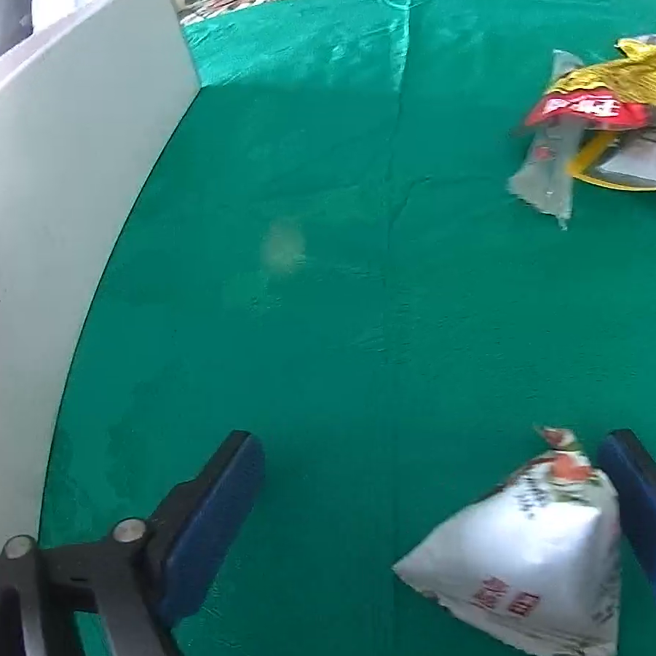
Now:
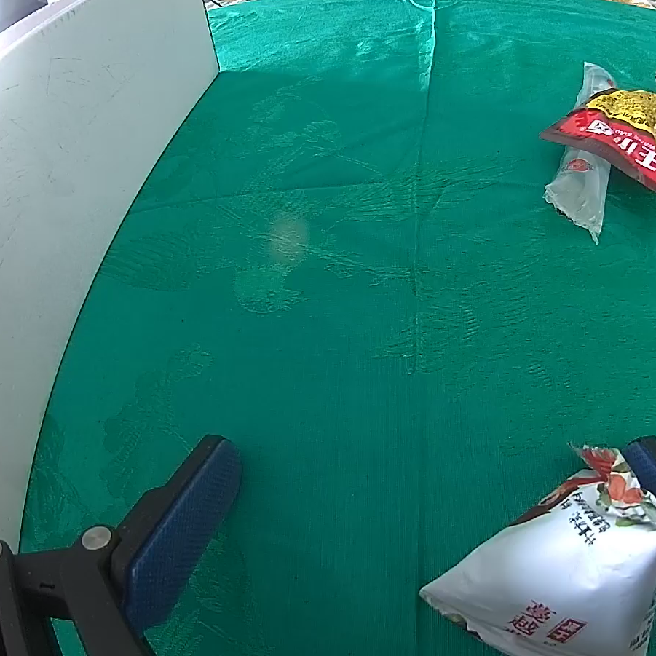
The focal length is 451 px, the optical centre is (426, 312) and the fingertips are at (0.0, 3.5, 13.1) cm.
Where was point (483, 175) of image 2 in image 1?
[452, 172]
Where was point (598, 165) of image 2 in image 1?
[564, 152]
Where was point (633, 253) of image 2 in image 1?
[601, 236]
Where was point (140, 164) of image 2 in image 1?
[129, 186]
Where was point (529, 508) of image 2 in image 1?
[491, 489]
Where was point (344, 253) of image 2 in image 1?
[320, 256]
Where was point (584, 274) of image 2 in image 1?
[550, 260]
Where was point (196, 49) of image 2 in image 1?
[173, 70]
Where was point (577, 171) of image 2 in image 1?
[543, 159]
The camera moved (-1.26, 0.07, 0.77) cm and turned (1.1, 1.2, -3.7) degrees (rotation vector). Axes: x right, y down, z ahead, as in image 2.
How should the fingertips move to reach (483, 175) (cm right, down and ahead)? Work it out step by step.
Same point in image 1: (452, 172)
Lens distortion: small
Without the rotation = (452, 172) rotated by (-1.1, -1.2, 3.7) degrees = (451, 183)
Disparity in x = 451 − 483 = -32 px
Pixels from centre = 451 − 426 = 25 px
Depth = (focal length × move right − pixels from centre × move ahead) ÷ disparity = (451 × (-1.26) − 25 × 0.77) ÷ (-32) = (-568.26 − 19.25) ÷ (-32) = -587.51 ÷ (-32) = 18.4 cm
Right of the camera ≈ 2.4 cm
Down from the camera ≈ -5.8 cm
From the fingertips = (right, down, depth) − fingertips = (2.4, -5.8, 18.4) − (0.0, 3.5, 13.1) = (2.4, -9.3, 5.3) cm
Would closing now pinch that exact spot? no
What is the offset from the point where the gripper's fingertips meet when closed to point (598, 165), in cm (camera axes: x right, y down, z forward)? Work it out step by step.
Same point in image 1: (564, 152)
Lens distortion: too large to triangulate
Depth ≈ 16.1 cm
Right of the camera ≈ 6.7 cm
Down from the camera ≈ -5.8 cm
From the fingertips = (right, down, depth) − fingertips = (6.7, -5.8, 16.1) − (0.0, 3.5, 13.1) = (6.7, -9.3, 3.0) cm
Would closing now pinch that exact spot? no
